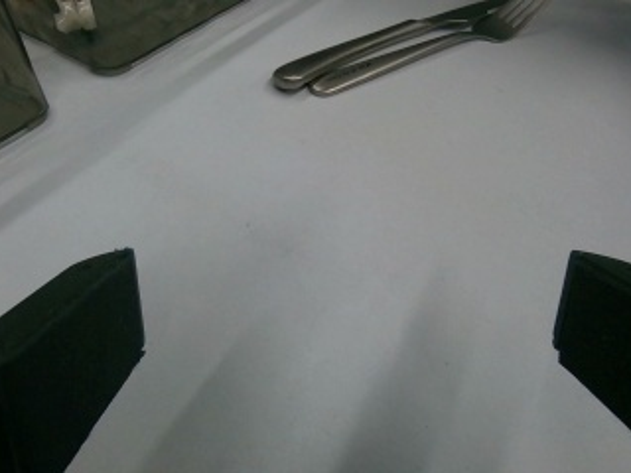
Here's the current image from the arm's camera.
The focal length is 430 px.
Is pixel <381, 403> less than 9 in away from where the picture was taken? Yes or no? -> yes
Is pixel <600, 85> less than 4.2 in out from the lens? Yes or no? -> no
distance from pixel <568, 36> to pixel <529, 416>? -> 10.5 in
